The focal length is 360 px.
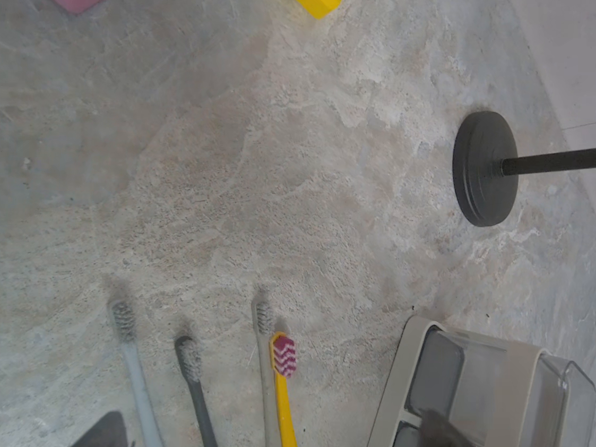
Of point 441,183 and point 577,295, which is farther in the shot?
point 577,295

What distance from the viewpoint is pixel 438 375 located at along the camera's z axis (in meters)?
0.31

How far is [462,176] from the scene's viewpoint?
0.35m

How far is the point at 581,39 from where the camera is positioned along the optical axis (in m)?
0.47

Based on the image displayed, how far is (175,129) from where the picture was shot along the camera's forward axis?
0.19 meters

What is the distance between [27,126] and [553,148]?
0.60 meters

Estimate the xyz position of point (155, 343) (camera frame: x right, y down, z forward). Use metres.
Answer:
(-0.076, 0.059, 0.184)

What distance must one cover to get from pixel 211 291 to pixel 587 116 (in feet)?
1.98

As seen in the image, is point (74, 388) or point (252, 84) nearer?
point (74, 388)

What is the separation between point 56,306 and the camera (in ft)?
0.51

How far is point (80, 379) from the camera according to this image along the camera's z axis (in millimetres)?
162

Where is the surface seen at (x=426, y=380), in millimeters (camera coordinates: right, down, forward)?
(103, 120, 299)

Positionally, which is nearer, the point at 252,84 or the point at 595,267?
the point at 252,84

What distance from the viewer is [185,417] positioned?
0.638ft

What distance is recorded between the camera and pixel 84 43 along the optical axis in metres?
0.16

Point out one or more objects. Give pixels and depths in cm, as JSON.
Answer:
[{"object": "toothbrush holder", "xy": [389, 404], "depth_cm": 29.0}]

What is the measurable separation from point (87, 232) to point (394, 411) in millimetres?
252

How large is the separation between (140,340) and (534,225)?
0.49m
